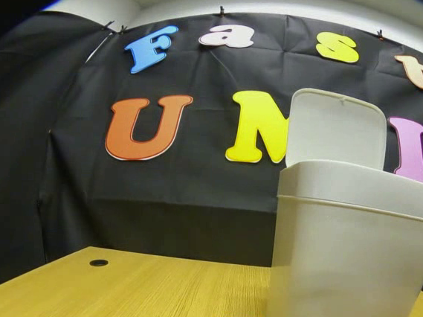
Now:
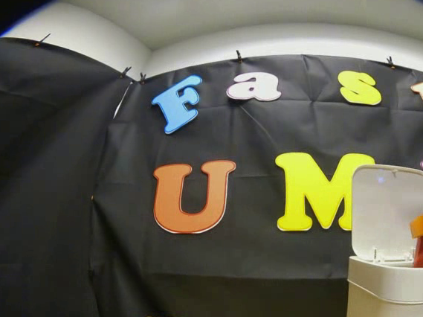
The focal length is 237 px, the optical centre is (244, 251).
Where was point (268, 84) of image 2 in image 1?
[243, 34]
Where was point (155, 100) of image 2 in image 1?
[129, 46]
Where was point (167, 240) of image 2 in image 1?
[114, 167]
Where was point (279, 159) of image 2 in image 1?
[236, 95]
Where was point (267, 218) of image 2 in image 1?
[216, 148]
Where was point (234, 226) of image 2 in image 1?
[181, 154]
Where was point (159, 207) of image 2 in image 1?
[111, 136]
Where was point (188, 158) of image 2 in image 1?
[147, 94]
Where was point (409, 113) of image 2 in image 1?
[386, 76]
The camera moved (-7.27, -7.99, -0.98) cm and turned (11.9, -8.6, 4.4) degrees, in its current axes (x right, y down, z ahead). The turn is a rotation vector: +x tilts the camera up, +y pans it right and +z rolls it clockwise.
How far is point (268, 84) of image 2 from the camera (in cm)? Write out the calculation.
Match in image 1: (243, 34)
Lens distortion: too large to triangulate
Depth ~ 70.5 cm
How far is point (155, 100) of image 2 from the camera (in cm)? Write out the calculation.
Match in image 1: (129, 46)
Lens distortion: too large to triangulate
Depth ~ 74.5 cm
